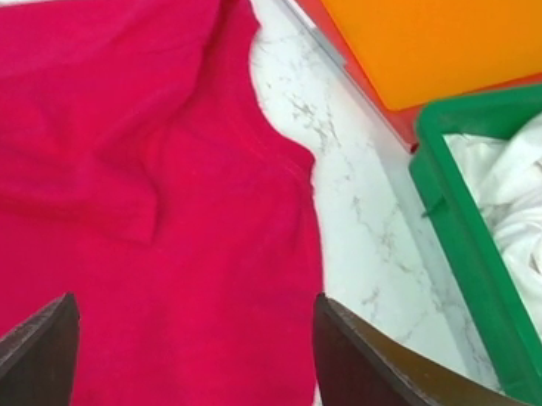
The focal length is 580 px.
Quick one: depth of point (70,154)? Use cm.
40.3 cm
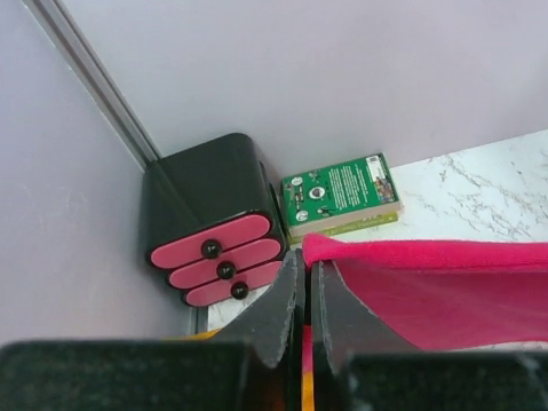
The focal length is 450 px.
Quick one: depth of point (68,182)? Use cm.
57.9 cm
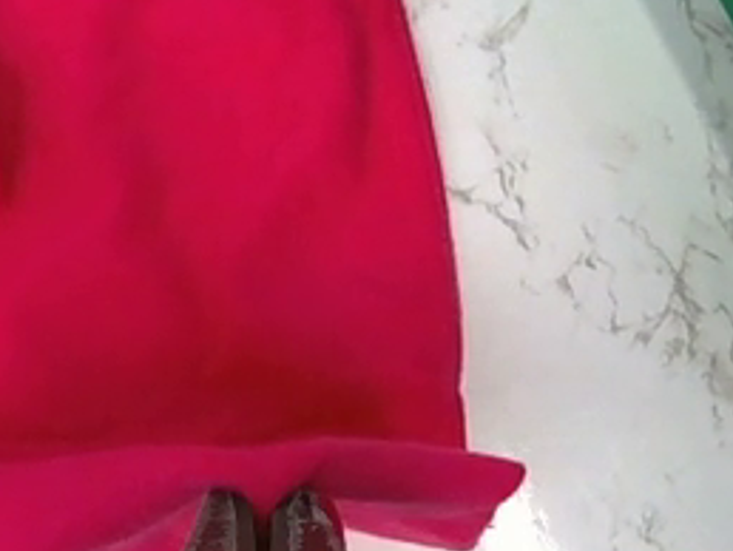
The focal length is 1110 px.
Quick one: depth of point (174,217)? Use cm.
28.9 cm
